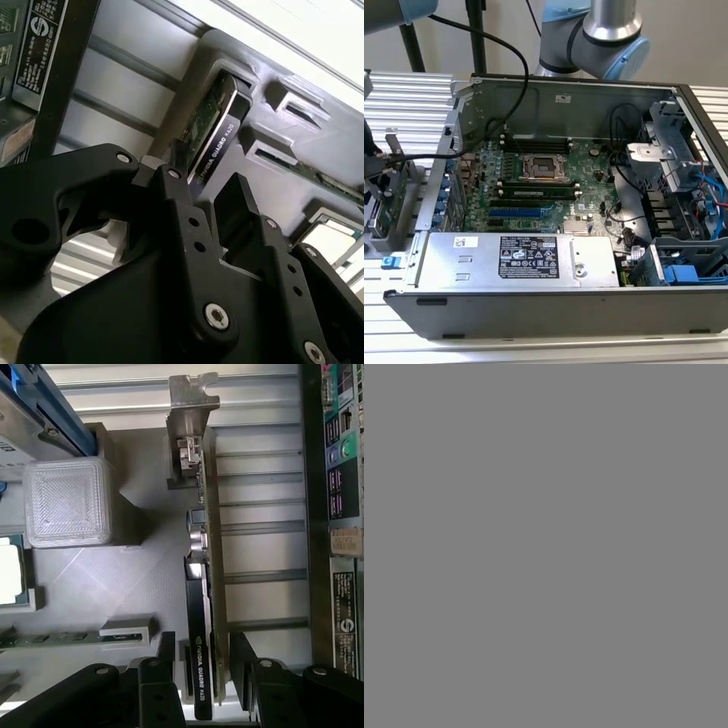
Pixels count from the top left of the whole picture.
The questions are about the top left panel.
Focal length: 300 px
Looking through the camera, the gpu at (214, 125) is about 5.8 inches away.
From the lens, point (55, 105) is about 7.9 inches away.
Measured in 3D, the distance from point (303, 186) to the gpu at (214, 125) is 5.1 inches.
